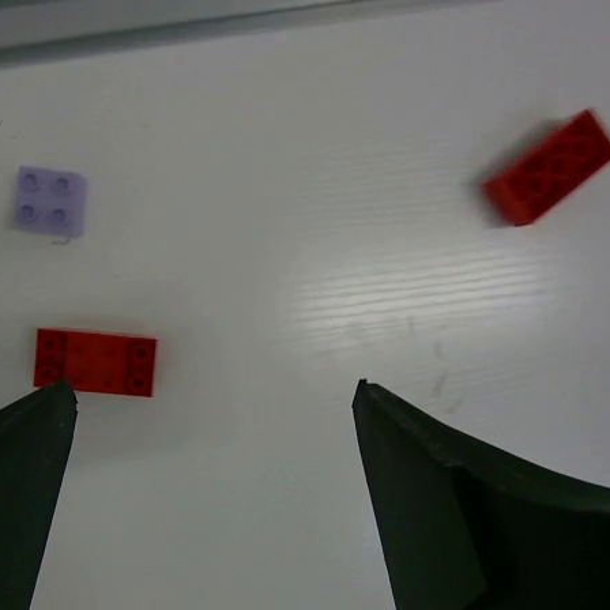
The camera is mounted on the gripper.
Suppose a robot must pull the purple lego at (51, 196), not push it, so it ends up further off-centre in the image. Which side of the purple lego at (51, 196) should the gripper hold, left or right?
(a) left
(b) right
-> (a) left
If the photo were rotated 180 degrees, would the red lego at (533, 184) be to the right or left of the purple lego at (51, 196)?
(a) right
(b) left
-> (b) left
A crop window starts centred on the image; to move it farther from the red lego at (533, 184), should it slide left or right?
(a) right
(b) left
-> (b) left
